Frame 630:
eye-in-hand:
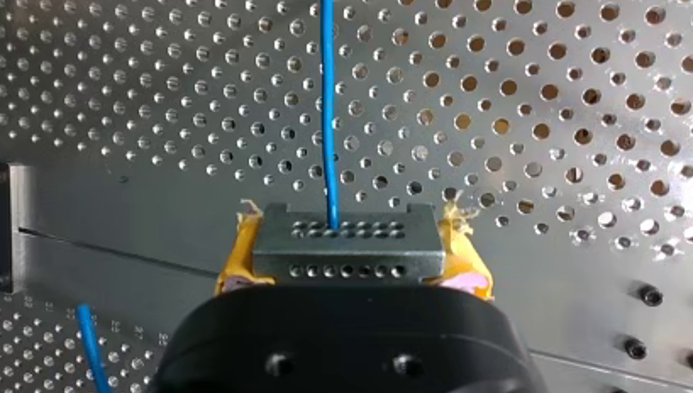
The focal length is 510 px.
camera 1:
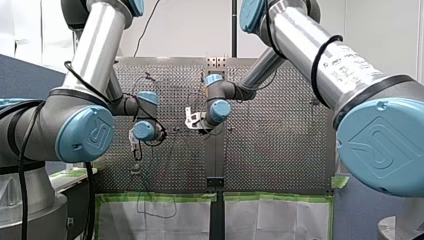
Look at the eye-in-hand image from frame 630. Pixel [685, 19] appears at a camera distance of 253 mm.
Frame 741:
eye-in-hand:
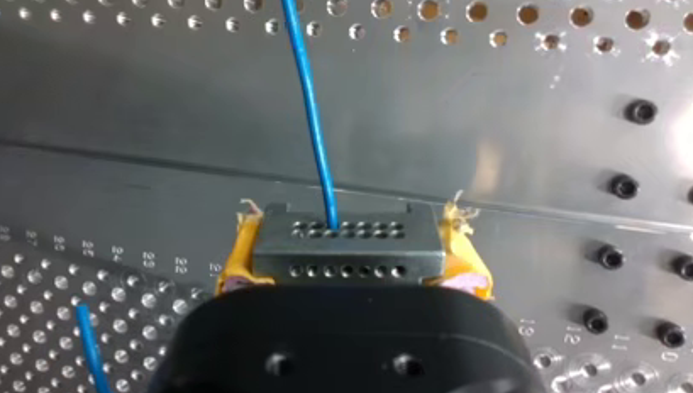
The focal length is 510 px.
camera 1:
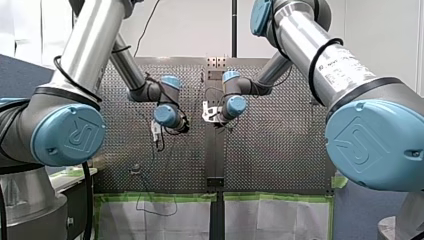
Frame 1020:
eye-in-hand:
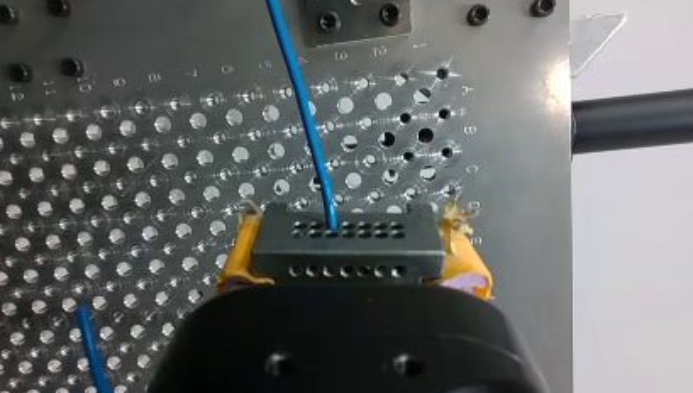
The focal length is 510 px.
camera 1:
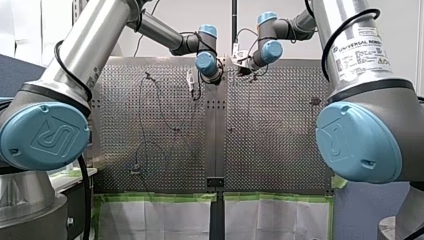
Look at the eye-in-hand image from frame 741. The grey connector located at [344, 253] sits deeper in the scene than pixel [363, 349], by 34 mm.
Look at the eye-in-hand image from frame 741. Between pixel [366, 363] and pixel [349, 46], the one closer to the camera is pixel [366, 363].
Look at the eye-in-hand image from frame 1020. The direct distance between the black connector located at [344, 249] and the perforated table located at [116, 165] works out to 226 mm.
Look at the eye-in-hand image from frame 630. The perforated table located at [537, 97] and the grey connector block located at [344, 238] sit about 205 mm from each other.
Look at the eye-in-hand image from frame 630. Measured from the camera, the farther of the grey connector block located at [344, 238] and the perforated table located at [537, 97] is the perforated table.
